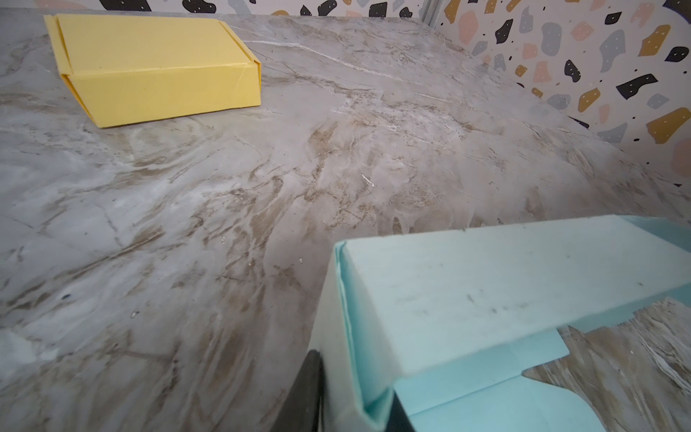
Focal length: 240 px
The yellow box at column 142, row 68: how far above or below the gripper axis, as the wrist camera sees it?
up 0.108 metres
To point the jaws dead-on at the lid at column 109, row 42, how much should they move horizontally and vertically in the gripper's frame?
left 0.198 metres and up 0.127 metres
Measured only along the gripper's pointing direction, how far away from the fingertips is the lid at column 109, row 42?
approx. 0.198 metres
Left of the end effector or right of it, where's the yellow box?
left
